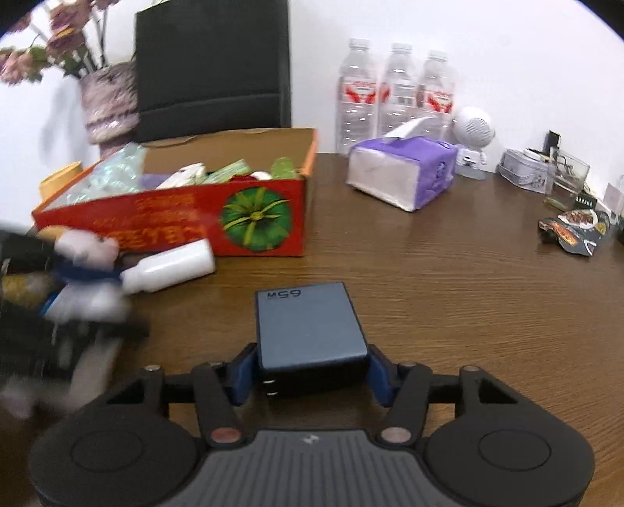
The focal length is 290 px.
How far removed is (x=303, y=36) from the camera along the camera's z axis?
366 mm

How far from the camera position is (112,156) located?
275 millimetres

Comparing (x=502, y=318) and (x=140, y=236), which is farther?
(x=140, y=236)

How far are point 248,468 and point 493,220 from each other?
375 mm

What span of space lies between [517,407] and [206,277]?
0.219m

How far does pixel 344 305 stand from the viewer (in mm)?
138

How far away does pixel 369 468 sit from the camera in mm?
45

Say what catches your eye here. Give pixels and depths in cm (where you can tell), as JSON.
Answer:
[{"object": "flower vase", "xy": [109, 105], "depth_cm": 34.2}, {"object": "red cardboard box", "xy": [176, 222], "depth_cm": 21.6}, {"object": "purple tissue pack", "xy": [406, 176], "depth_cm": 28.9}, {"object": "black bag", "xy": [211, 66], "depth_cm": 31.7}, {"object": "white bottle", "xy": [172, 265], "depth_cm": 20.0}, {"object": "snack packet", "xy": [573, 230]}]

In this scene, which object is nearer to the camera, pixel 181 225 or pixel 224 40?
pixel 181 225

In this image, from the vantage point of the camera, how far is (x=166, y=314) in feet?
0.624

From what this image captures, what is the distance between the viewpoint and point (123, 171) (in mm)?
264

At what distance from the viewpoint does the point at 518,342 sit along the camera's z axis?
0.167 metres

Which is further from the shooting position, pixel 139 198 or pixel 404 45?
pixel 404 45

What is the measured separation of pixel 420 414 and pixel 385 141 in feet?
0.992

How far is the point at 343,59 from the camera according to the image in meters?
0.391

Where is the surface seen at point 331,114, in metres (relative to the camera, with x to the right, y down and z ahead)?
(0.034, -0.300, 0.463)

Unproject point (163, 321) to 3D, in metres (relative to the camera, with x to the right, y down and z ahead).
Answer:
(-0.106, 0.029, 0.185)

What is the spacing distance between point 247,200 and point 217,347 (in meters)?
0.106
